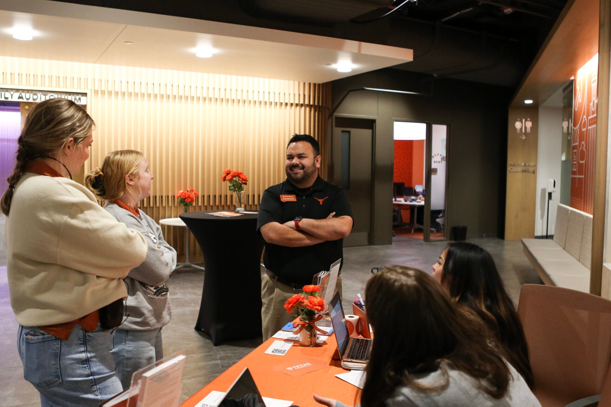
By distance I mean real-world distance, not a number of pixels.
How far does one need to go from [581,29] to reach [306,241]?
160 inches

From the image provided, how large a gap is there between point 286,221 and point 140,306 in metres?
1.22

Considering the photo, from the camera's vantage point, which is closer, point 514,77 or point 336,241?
point 336,241

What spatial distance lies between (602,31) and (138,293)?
10.7ft

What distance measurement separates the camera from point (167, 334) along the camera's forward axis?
16.1ft

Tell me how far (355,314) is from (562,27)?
13.6 feet

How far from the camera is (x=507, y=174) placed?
11645 millimetres

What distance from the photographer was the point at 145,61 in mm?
7029

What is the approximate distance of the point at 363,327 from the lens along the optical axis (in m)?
2.64

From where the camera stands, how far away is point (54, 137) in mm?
1559

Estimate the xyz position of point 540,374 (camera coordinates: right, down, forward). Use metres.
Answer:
(1.17, 0.85, 2.58)

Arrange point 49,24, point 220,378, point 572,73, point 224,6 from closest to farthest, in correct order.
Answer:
point 220,378 → point 49,24 → point 224,6 → point 572,73

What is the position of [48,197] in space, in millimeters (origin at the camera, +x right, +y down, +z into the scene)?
(-719, -17, 1444)

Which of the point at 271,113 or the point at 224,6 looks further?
the point at 271,113

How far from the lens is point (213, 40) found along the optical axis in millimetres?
5861

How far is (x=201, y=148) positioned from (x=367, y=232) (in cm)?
384

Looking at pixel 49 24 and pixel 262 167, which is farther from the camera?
pixel 262 167

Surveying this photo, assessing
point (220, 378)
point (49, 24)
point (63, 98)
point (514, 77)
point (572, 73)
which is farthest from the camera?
point (514, 77)

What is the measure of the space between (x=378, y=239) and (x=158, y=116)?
4.89m

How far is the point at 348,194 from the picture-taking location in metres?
10.0

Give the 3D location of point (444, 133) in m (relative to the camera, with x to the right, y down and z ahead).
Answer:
(3.22, -1.62, 12.02)

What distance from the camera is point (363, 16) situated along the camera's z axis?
7.78 meters

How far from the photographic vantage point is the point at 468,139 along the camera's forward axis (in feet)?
37.9
